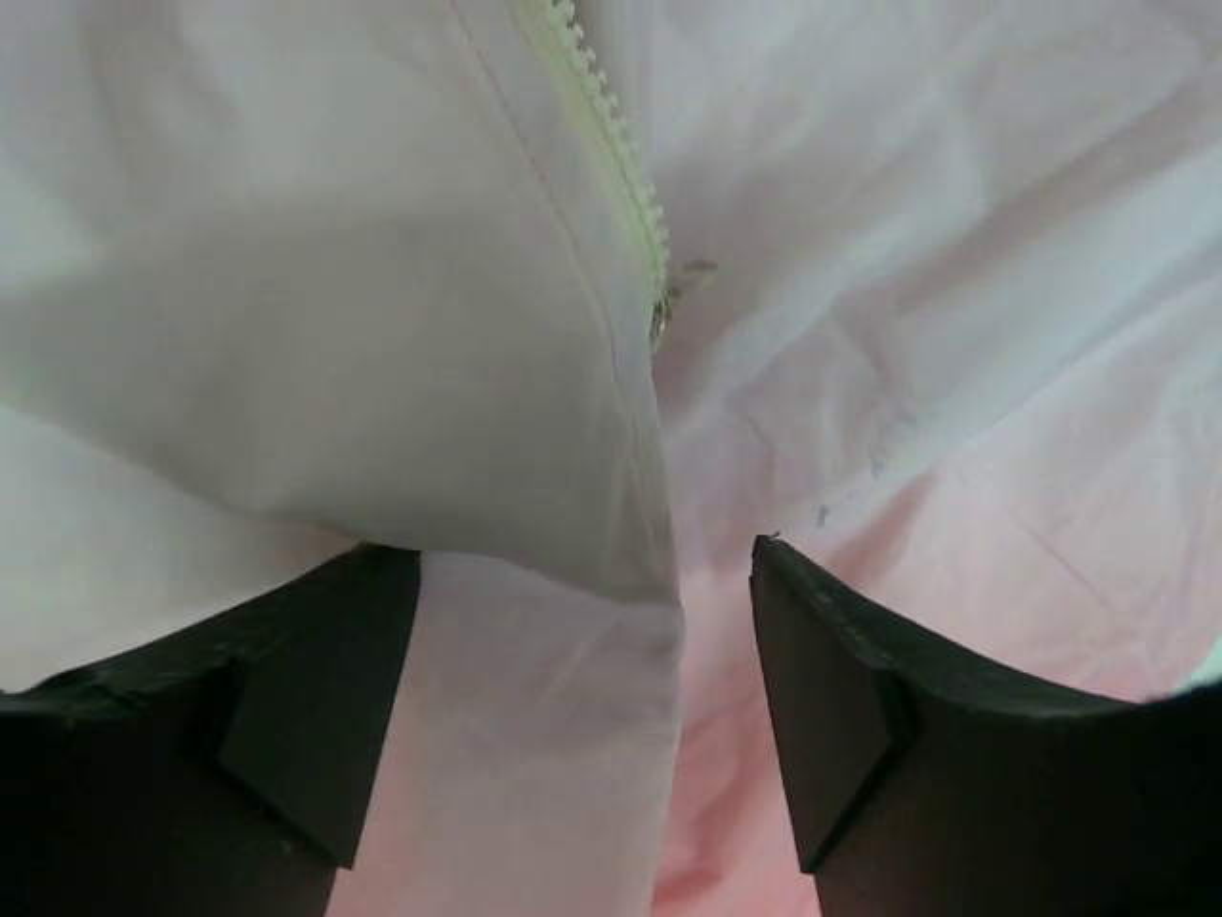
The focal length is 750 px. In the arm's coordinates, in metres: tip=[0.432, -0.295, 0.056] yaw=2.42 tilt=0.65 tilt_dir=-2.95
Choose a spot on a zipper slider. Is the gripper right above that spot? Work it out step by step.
Zipper slider: at (659, 316)
Where the gripper would land: (580, 549)
Gap right in the image ≈ 0.016 m
Gap up in the image ≈ 0.044 m
Image right, in the arm's axes = (cos(yaw), sin(yaw)) = (cos(2.42), sin(2.42)) = (-0.751, 0.661)
Image up, in the arm's axes = (-sin(yaw), cos(yaw)) = (-0.661, -0.751)
Move = gap right × image right + gap up × image up = 0.016 × (-0.751, 0.661) + 0.044 × (-0.661, -0.751) = (-0.041, -0.022) m
Target = tip + move = (0.432, -0.295) + (-0.041, -0.022) = (0.391, -0.317) m
Length of the move = √((-0.041)² + (-0.022)²) = 0.047 m
Lined up (within 0.02 m)? 0.047 ≥ 0.02, so no
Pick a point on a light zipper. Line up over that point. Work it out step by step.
Light zipper: at (621, 153)
Where the gripper would land: (580, 549)
Gap right in the image ≈ 0.005 m
Gap up in the image ≈ 0.072 m
Image right, in the arm's axes = (cos(yaw), sin(yaw)) = (cos(2.42), sin(2.42)) = (-0.751, 0.661)
Image up, in the arm's axes = (-sin(yaw), cos(yaw)) = (-0.661, -0.751)
Move = gap right × image right + gap up × image up = 0.005 × (-0.751, 0.661) + 0.072 × (-0.661, -0.751) = (-0.051, -0.051) m
Target = tip + move = (0.432, -0.295) + (-0.051, -0.051) = (0.381, -0.346) m
Length of the move = √((-0.051)² + (-0.051)²) = 0.072 m
Lined up before the move (within 0.02 m)? 0.072 ≥ 0.02, so no
